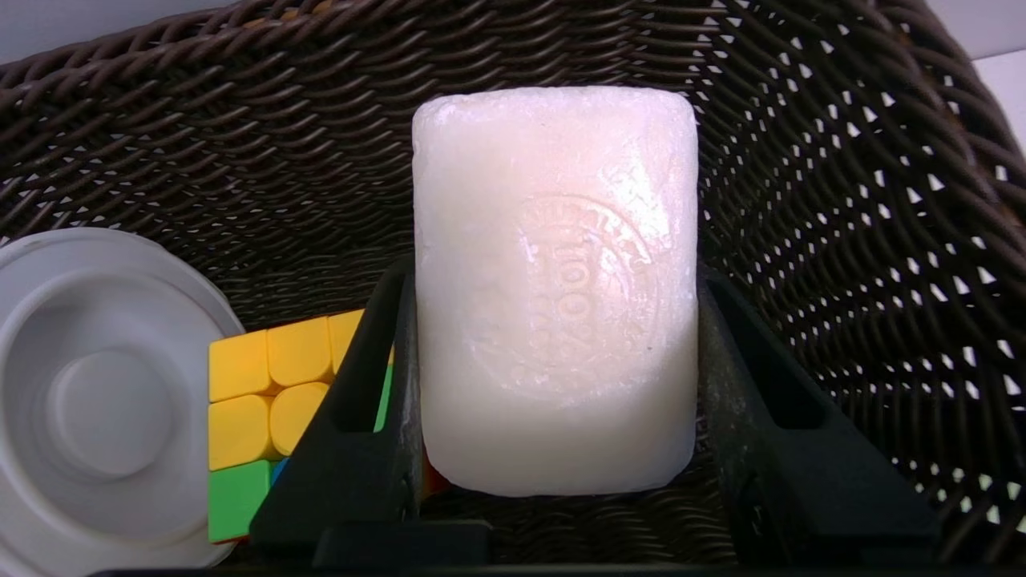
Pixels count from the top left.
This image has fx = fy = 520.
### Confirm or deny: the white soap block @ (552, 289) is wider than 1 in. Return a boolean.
true

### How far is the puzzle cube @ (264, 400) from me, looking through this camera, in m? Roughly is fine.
The puzzle cube @ (264, 400) sits about 0.14 m away.

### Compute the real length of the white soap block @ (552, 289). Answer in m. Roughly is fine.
Estimated 0.09 m.

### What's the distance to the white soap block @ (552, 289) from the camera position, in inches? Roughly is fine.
Its depth is about 4 in.

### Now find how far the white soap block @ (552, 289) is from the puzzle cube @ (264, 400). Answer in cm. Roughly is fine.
Estimated: 9 cm.

